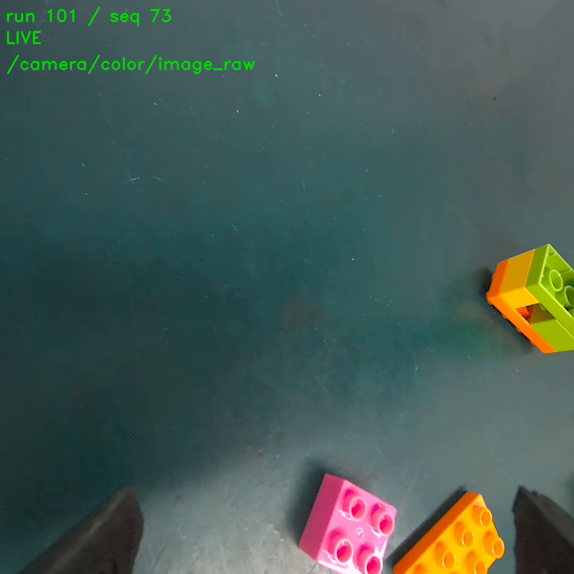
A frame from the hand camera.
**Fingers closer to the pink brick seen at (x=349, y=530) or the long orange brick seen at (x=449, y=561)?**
Should be the pink brick.

